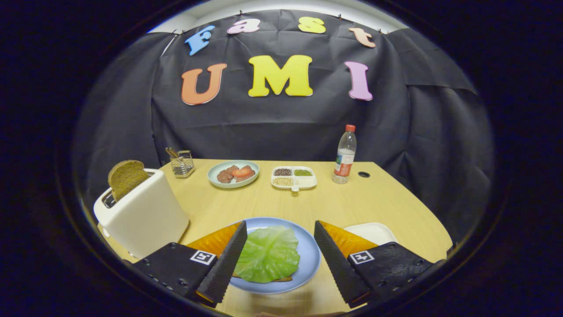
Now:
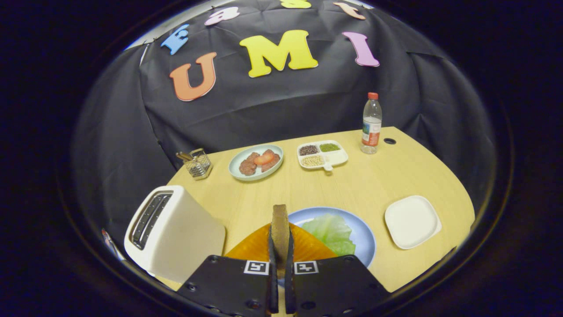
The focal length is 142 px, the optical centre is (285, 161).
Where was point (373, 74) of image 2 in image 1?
[364, 107]
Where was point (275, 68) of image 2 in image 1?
[272, 91]
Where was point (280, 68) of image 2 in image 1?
[278, 92]
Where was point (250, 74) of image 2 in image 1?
[250, 93]
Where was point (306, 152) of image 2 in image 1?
[280, 173]
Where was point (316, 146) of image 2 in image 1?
[291, 170]
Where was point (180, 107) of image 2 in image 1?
[182, 109]
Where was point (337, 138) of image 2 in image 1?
[313, 166]
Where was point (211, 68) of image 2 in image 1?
[218, 79]
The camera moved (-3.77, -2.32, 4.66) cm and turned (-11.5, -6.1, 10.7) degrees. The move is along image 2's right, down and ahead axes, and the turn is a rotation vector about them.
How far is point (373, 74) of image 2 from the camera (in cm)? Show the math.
Match in image 1: (364, 107)
Lens distortion: too large to triangulate
Depth ≈ 53.5 cm
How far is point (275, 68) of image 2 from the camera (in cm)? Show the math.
Match in image 1: (272, 91)
Lens distortion: too large to triangulate
Depth ≈ 55.6 cm
